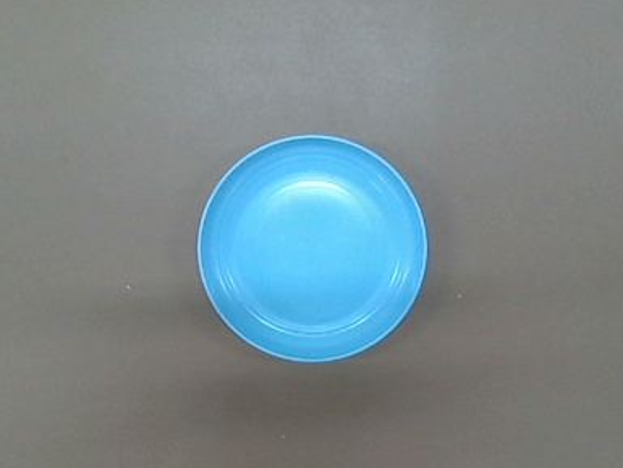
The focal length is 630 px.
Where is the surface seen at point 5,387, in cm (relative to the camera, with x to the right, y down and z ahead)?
(-29.1, 14.6, 57.8)

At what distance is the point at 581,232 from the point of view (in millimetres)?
568

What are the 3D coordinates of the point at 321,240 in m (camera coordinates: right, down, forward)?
(0.008, 0.007, 0.560)

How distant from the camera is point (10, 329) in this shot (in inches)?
22.54

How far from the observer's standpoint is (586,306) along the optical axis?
576 mm

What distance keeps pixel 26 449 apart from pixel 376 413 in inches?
13.39

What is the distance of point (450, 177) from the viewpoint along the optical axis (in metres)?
0.562

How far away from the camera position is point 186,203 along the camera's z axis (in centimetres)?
56.2

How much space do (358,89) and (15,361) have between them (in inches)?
15.81

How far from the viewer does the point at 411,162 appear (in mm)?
560

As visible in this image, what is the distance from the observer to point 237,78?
1.808ft

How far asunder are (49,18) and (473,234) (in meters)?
0.411

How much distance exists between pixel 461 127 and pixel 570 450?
32.6cm

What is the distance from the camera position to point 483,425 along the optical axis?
0.586 m

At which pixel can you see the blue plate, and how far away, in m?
[313, 248], 0.561 m

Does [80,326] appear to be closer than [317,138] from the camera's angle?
No
